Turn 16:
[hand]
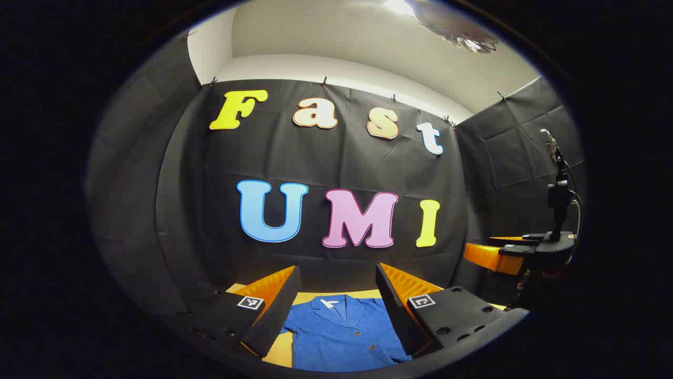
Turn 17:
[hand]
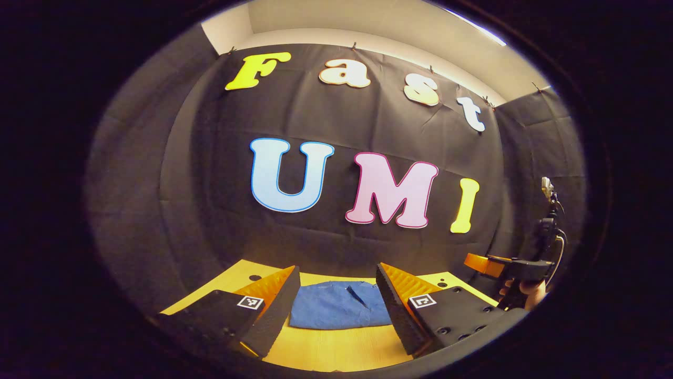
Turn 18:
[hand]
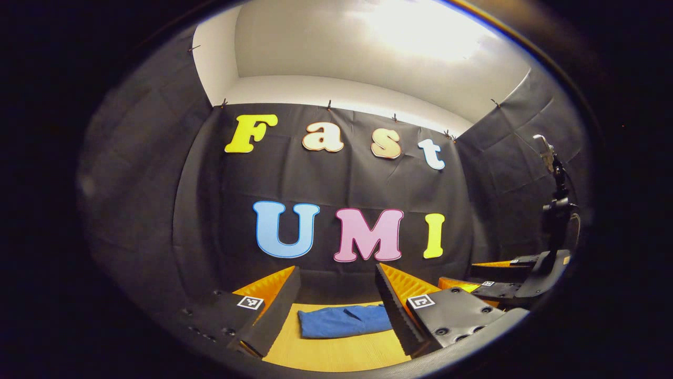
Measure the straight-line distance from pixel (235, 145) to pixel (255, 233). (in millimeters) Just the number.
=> 594
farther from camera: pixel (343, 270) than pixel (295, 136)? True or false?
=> False.
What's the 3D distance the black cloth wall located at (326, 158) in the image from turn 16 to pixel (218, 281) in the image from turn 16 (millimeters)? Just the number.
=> 937
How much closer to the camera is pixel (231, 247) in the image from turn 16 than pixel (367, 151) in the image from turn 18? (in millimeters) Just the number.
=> 250
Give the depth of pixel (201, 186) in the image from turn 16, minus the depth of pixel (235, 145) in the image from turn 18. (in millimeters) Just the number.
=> -192
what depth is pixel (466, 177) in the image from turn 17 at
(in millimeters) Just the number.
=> 586
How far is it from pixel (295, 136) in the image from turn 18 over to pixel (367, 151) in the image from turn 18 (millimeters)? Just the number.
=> 418
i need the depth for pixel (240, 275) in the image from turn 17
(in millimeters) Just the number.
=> 538
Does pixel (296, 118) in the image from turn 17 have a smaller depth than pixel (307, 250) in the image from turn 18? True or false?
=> True.
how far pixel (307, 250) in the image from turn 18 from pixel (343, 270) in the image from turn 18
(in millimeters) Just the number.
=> 207
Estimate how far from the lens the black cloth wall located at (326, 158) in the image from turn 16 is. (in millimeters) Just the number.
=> 744
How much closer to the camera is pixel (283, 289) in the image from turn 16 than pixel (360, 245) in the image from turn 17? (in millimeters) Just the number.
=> 556
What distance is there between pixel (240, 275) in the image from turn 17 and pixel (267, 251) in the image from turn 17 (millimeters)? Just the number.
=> 182
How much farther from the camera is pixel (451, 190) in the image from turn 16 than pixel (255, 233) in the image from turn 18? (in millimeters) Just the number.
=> 112
